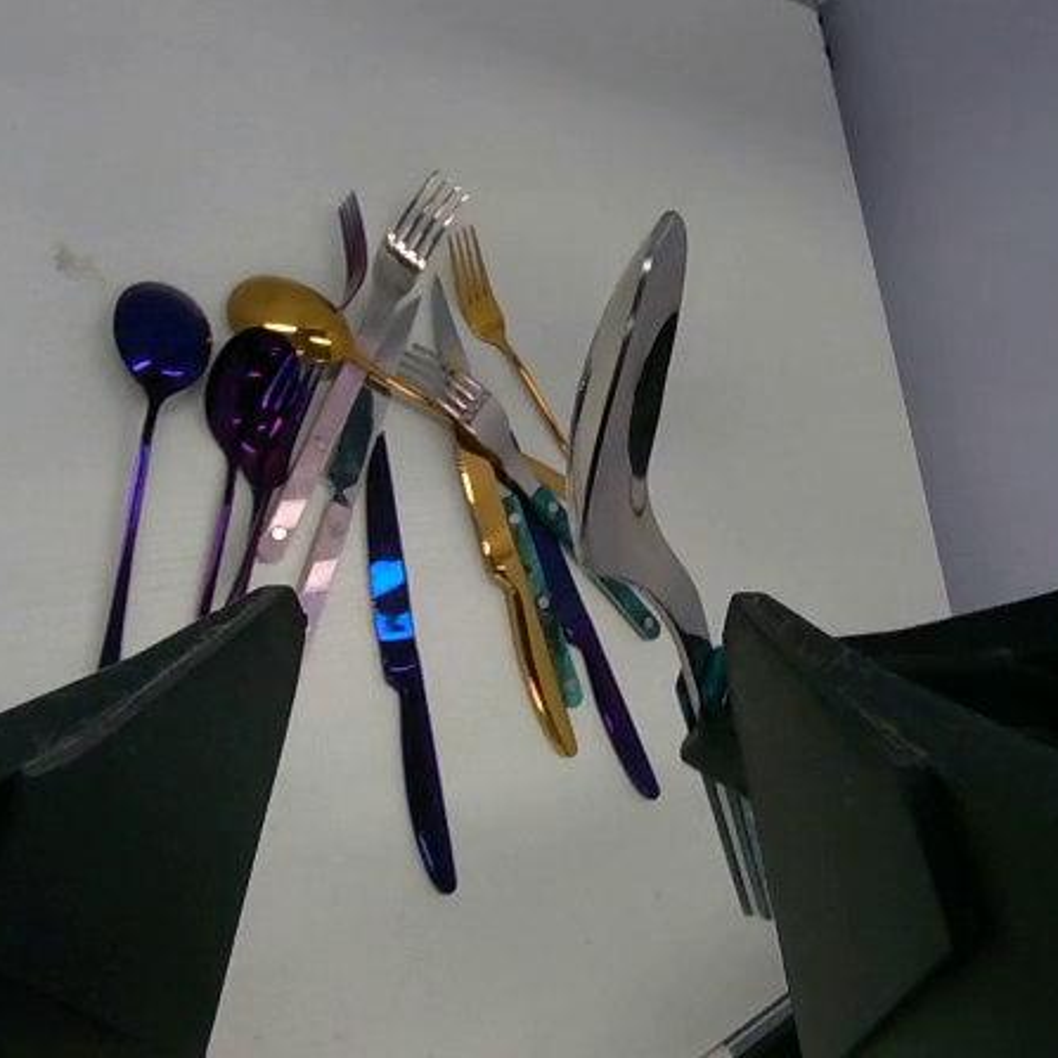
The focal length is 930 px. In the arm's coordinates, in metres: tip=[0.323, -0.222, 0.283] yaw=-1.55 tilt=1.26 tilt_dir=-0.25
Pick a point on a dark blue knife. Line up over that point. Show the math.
Dark blue knife: pixel (394, 635)
Going straight down, the gripper lands at: (82, 697)
Gap right in the image ≈ 0.127 m
Gap up in the image ≈ 0.035 m
Image right, in the arm's axes = (cos(yaw), sin(yaw)) = (cos(-1.55), sin(-1.55)) = (0.021, -1.000)
Image up, in the arm's axes = (-sin(yaw), cos(yaw)) = (1.000, 0.021)
Move = gap right × image right + gap up × image up = 0.127 × (0.021, -1.000) + 0.035 × (1.000, 0.021) = (0.038, -0.126) m
Target = tip + move = (0.323, -0.222) + (0.038, -0.126) = (0.361, -0.348) m
Distance to move = √(0.038² + (-0.126)²) = 0.132 m
Lined up before moving (within 0.02 m)? 0.132 ≥ 0.02, so no
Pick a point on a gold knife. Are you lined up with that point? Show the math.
Gold knife: pixel (512, 597)
Going straight down, the gripper lands at: (82, 697)
Gap right in the image ≈ 0.192 m
Gap up in the image ≈ 0.060 m
Image right, in the arm's axes = (cos(yaw), sin(yaw)) = (cos(-1.55), sin(-1.55)) = (0.021, -1.000)
Image up, in the arm's axes = (-sin(yaw), cos(yaw)) = (1.000, 0.021)
Move = gap right × image right + gap up × image up = 0.192 × (0.021, -1.000) + 0.060 × (1.000, 0.021) = (0.064, -0.191) m
Target = tip + move = (0.323, -0.222) + (0.064, -0.191) = (0.387, -0.413) m
Distance to move = √(0.064² + (-0.191)²) = 0.201 m
Lined up (within 0.02 m)? 0.201 ≥ 0.02, so no
